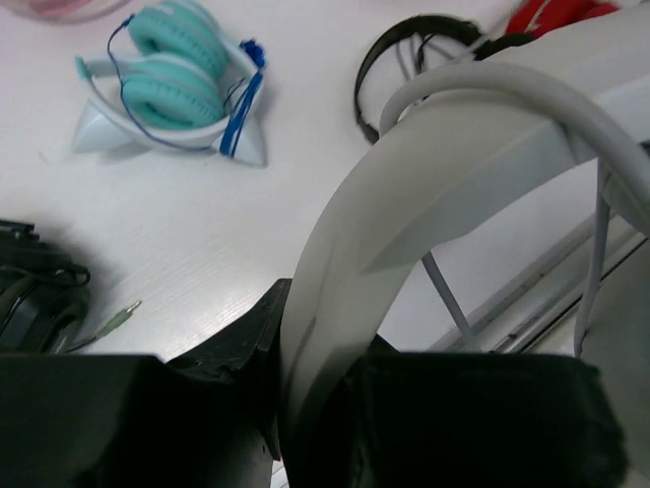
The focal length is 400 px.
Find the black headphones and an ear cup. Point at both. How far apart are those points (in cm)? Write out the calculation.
Black headphones: at (44, 292), depth ≈ 31.0 cm
Ear cup: at (166, 92), depth ≈ 33.7 cm
Difference in the image plane ≈ 18.8 cm
Depth difference = 33.7 - 31.0 = 2.7 cm
Total distance = √(difference in the image plane² + depth difference²) = √(18.8² + 2.7²) = 19.0 cm
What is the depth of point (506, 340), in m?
0.399
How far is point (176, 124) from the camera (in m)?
0.362
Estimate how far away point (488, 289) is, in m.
0.403
